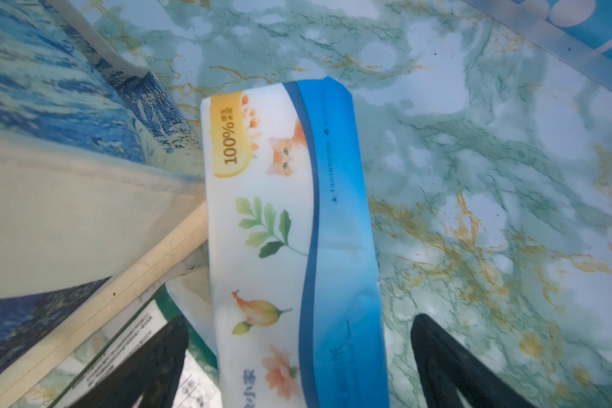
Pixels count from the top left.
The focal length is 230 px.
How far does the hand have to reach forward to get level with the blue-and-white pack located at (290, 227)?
8 millimeters
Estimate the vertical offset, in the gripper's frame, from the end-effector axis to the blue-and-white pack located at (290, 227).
Up: 41 millimeters
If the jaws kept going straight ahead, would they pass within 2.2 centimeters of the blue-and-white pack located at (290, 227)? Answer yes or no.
No
